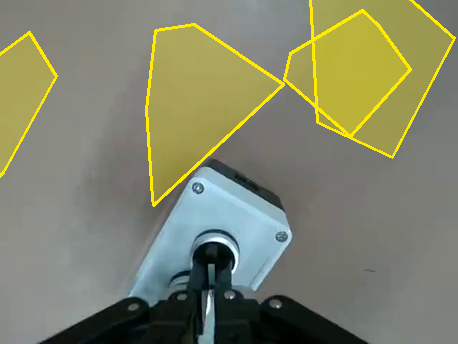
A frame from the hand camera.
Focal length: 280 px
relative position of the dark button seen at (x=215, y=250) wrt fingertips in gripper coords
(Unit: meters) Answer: right by 0.000, up by 0.012, forward by 0.000
